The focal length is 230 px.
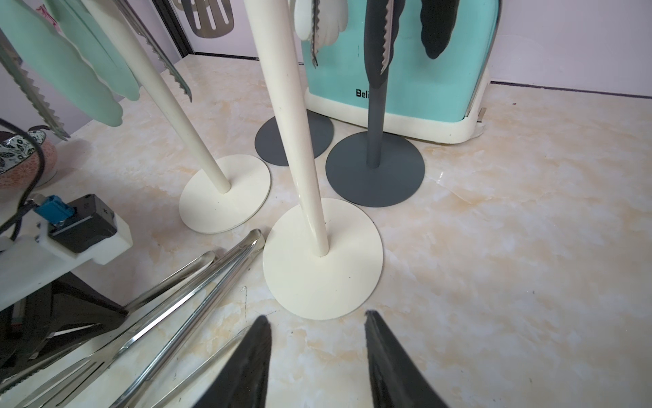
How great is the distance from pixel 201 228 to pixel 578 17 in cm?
63.6

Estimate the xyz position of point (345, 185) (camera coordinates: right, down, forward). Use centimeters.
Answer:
(3.9, -1.4, 32.2)

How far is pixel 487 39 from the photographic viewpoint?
0.235 m

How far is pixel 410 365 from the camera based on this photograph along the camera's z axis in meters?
0.067

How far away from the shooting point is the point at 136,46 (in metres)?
0.199

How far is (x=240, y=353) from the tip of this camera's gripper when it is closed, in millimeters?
34

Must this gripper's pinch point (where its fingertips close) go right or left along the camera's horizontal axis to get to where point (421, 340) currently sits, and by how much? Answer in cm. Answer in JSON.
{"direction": "right", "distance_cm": 9.5}

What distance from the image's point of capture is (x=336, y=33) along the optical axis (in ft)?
0.596

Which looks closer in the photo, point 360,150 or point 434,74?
point 434,74

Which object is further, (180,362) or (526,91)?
(526,91)

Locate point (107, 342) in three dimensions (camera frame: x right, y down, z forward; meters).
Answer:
(-0.223, 0.145, 0.244)

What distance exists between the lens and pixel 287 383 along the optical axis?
0.667 feet

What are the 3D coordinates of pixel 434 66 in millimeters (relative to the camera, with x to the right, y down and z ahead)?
(137, -142, 269)

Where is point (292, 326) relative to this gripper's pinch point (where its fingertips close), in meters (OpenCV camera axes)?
(-0.026, 0.071, 0.135)

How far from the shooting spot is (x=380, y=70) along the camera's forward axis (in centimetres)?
18.5

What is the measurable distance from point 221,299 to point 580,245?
0.383 meters

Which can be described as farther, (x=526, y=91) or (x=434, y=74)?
(x=526, y=91)

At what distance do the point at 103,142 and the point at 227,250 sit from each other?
425mm

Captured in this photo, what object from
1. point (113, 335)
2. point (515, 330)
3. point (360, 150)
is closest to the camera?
point (515, 330)

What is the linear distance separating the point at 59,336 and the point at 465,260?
403 millimetres

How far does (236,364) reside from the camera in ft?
0.226

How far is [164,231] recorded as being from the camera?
32.3 centimetres

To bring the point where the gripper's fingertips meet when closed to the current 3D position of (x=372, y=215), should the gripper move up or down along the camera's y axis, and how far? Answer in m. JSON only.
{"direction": "up", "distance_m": 0.028}

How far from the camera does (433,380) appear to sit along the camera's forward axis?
19.1 centimetres

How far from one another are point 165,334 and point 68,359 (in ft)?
0.342

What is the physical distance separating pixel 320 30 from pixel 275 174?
0.217 meters

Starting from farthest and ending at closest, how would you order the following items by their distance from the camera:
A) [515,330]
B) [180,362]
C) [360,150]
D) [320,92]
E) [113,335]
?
1. [320,92]
2. [360,150]
3. [113,335]
4. [180,362]
5. [515,330]
